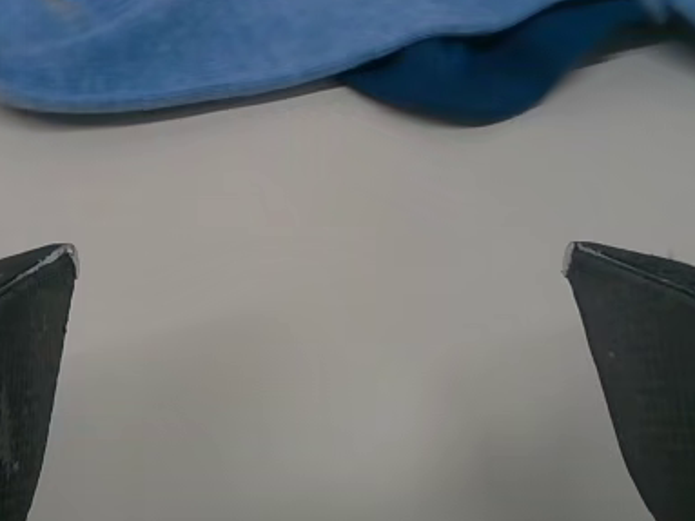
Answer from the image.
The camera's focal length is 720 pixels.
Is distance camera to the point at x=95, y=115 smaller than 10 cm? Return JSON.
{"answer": false}

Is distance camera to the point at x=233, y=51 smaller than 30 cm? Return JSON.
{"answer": true}

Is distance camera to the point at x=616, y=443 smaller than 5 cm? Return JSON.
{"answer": false}

